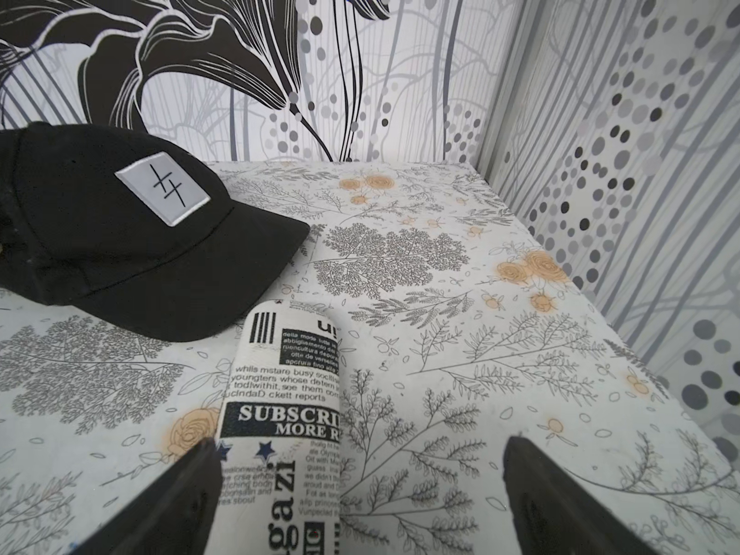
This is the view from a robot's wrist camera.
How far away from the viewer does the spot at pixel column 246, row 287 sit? roughly 8.9 inches
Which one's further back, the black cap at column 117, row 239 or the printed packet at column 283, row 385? the black cap
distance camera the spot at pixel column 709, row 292 roughly 9.4 inches
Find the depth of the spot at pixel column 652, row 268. roughly 10.9 inches
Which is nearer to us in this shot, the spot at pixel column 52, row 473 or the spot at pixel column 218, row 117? the spot at pixel column 52, row 473
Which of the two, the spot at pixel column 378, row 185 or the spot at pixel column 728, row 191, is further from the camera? the spot at pixel column 378, row 185
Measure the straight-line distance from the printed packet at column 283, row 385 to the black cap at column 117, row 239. roughly 6.2 inches
